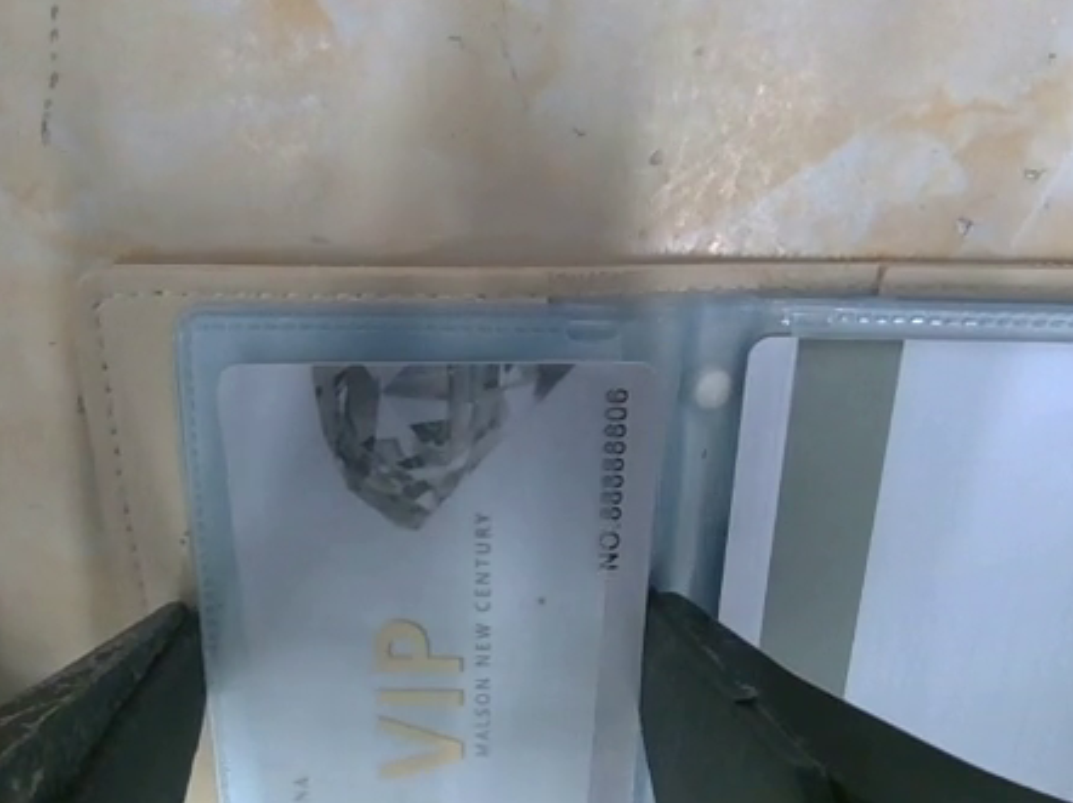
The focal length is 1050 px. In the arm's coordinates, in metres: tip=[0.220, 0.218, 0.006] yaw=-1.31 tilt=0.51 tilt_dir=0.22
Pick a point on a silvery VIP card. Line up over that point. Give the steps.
Silvery VIP card: at (426, 627)
Going straight down, the gripper lands at: (417, 608)
Error right in the image ≈ 0.001 m
Error up in the image ≈ -0.002 m
Image right, in the arm's axes = (cos(yaw), sin(yaw)) = (cos(-1.31), sin(-1.31)) = (0.258, -0.966)
Image up, in the arm's axes = (-sin(yaw), cos(yaw)) = (0.966, 0.258)
Move = error right × image right + error up × image up = 0.001 × (0.258, -0.966) + (-0.002) × (0.966, 0.258) = (-0.002, -0.001) m
Target = tip + move = (0.220, 0.218) + (-0.002, -0.001) = (0.218, 0.217) m
Distance to move = √((-0.002)² + (-0.001)²) = 0.002 m
Already lined up (within 0.02 m)? 0.002 < 0.02, so yes
